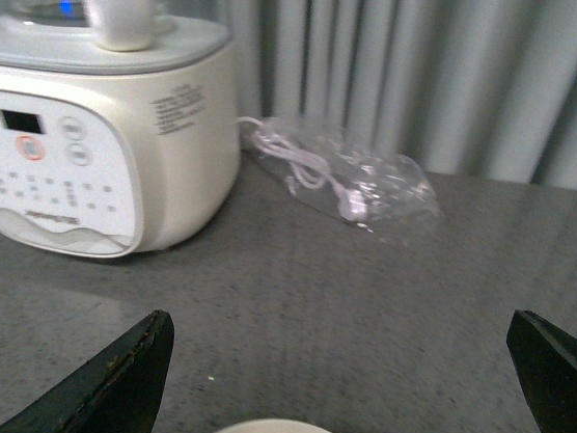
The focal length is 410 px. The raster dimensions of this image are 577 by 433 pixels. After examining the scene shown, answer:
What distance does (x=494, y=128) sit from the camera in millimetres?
539

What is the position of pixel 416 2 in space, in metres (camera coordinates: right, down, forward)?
(0.137, -0.228, 0.441)

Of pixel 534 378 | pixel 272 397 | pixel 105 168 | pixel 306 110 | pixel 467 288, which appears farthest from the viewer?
pixel 306 110

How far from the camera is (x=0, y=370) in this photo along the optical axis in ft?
0.90

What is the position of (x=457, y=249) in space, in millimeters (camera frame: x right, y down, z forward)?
(172, 34, 414)

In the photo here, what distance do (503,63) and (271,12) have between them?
11.18 inches

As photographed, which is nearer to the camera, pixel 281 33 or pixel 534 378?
pixel 534 378

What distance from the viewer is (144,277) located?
1.167ft

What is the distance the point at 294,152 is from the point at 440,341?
288 mm

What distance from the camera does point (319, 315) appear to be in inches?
12.94

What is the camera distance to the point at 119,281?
0.35 m

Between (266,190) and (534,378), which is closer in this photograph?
(534,378)

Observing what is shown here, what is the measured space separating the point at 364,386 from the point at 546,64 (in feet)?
1.41

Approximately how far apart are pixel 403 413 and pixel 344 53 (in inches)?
15.45

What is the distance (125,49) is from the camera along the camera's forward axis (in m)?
0.29

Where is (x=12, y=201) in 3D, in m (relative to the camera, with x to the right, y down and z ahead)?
(-0.215, -0.011, 0.326)

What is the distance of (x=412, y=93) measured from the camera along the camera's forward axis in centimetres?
51.4

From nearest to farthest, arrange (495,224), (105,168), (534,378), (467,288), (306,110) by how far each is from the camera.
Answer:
(534,378) → (105,168) → (467,288) → (495,224) → (306,110)

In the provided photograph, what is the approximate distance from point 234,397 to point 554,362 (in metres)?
0.22

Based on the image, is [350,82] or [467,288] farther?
[350,82]

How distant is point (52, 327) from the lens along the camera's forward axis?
0.31 m

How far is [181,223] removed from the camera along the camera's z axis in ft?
1.15

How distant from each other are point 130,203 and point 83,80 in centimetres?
8.7
